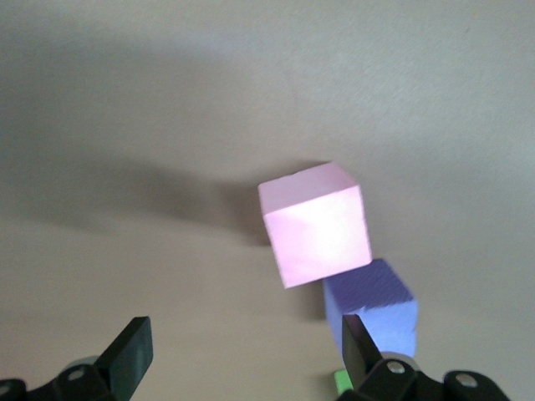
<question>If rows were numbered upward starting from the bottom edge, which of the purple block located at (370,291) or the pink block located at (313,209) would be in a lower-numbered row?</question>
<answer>the purple block</answer>
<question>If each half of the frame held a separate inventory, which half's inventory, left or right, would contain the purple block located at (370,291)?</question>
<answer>right</answer>
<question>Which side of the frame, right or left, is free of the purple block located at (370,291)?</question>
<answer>left</answer>
